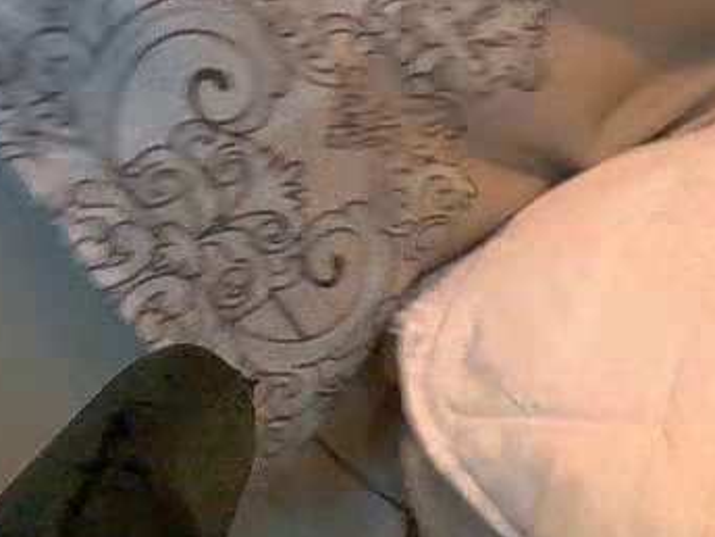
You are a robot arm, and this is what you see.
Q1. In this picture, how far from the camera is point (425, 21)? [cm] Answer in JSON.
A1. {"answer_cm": 39.2}

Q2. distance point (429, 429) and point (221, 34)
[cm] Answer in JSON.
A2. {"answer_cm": 17.9}

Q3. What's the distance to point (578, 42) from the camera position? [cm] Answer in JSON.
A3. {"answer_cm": 42.8}

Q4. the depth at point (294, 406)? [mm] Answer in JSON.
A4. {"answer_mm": 377}

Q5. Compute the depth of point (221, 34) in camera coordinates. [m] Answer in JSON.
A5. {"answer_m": 0.337}

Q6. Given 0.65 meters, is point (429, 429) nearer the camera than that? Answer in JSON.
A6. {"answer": true}

